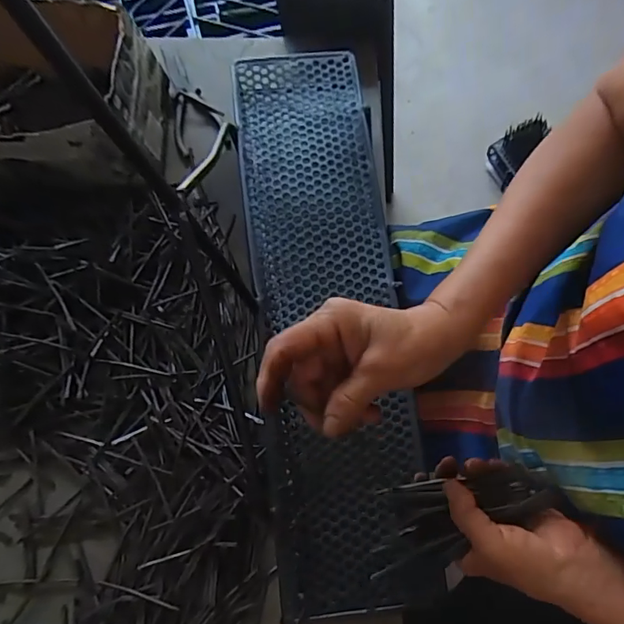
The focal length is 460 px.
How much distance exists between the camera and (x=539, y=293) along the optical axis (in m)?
0.411

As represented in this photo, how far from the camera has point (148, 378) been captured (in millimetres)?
542

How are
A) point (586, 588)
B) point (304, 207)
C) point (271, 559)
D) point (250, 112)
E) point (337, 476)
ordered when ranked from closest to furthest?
point (586, 588)
point (337, 476)
point (271, 559)
point (304, 207)
point (250, 112)

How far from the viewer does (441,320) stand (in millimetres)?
286

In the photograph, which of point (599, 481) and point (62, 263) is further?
point (62, 263)

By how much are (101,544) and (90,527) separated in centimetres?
2.4

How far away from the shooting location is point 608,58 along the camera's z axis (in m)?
1.411

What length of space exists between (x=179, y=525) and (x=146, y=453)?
8.7 centimetres

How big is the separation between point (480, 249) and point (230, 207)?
395 mm

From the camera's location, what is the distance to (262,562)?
0.445 m

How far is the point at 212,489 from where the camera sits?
463 millimetres

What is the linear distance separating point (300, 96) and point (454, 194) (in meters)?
0.839

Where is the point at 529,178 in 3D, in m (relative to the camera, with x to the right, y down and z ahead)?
(0.154, -0.089, 0.326)

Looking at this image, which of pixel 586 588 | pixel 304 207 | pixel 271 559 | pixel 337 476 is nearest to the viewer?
pixel 586 588

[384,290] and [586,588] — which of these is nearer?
[586,588]

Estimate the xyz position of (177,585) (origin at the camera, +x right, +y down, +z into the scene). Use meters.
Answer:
(-0.137, 0.285, 0.449)

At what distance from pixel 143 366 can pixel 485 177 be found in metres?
1.136

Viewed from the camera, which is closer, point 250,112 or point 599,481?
point 599,481

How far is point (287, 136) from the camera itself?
57.1 centimetres

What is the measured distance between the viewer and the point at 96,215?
2.142ft

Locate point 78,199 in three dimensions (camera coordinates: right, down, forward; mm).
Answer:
(-288, -130, 664)

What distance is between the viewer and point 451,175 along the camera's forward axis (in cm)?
133.4

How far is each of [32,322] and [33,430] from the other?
0.124 m
